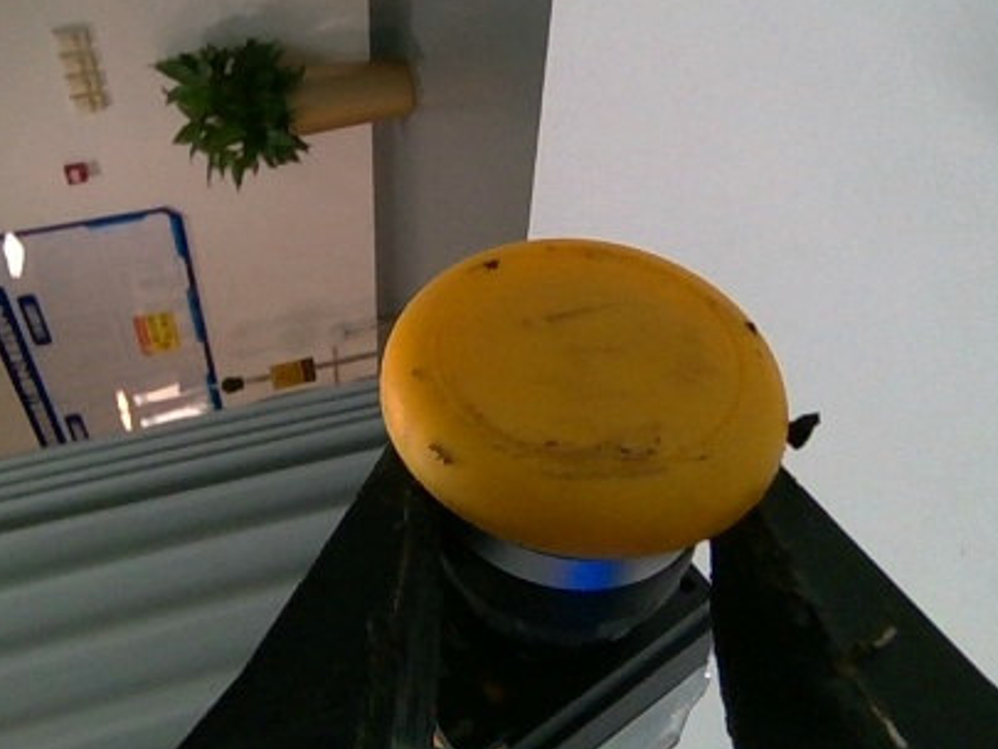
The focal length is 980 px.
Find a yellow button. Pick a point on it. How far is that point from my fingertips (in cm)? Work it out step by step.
Where the fingertips would meet: pixel (541, 455), depth ≈ 10.0 cm
Yellow button: pixel (585, 395), depth ≈ 8.0 cm
Ahead = object depth − fingertip depth = 8.0 − 10.0 = -2.0 cm
Right of the fingertips ≈ 0.2 cm
Down from the fingertips ≈ -0.9 cm
Total distance = √(ahead² + right² + down²) = √((-2.0)² + 0.2² + (-0.9)²) = 2.2 cm
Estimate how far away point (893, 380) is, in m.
0.285
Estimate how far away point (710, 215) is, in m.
0.371
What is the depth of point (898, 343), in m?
0.280
